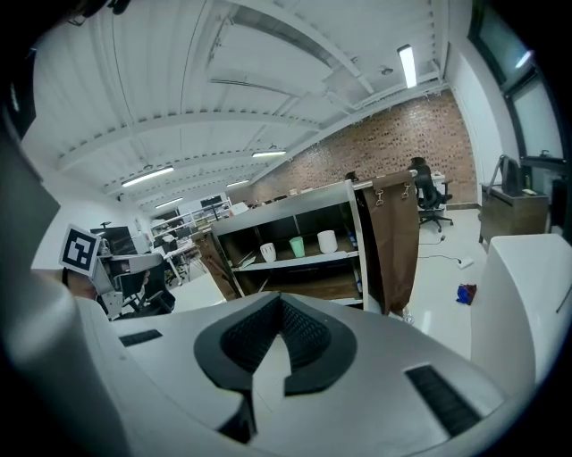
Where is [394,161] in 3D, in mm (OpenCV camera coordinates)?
(2528, -1509, 2382)

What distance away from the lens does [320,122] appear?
10.197ft

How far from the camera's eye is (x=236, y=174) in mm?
5124

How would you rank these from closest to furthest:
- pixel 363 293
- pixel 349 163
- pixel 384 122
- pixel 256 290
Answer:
pixel 363 293 → pixel 256 290 → pixel 384 122 → pixel 349 163

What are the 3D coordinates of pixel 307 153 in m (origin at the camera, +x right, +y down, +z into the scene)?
(0.742, -2.376, 3.970)

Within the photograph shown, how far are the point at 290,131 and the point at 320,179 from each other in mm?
1664

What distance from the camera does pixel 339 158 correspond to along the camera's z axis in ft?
10.972

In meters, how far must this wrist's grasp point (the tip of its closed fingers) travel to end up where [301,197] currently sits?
0.461

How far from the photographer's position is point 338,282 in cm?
80.8

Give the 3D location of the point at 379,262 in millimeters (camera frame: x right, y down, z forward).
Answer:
(446, 168, 541)

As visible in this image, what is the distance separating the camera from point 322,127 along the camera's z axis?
10.750 feet

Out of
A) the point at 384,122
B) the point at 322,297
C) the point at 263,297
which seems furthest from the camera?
the point at 384,122

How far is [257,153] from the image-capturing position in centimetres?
335.7

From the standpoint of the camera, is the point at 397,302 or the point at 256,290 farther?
the point at 256,290

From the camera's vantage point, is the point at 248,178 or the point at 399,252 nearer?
the point at 399,252

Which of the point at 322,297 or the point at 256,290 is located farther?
the point at 256,290

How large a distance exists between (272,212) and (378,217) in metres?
0.453

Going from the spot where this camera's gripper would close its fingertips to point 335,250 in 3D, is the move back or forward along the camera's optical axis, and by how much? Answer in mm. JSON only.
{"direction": "forward", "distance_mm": 499}

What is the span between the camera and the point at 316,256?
62.6 cm

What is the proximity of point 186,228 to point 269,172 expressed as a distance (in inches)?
159.94

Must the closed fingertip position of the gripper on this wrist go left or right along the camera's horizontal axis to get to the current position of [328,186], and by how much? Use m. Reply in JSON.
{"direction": "right", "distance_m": 0.176}

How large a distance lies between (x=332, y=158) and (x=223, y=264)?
388.7 centimetres

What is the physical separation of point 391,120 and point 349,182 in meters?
3.467

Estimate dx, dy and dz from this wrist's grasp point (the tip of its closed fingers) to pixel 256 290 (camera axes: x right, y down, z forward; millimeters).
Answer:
(-195, 426, 842)

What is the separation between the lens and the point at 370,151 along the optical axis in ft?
8.836

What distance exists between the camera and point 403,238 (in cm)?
48.1

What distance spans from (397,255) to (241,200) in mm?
6485
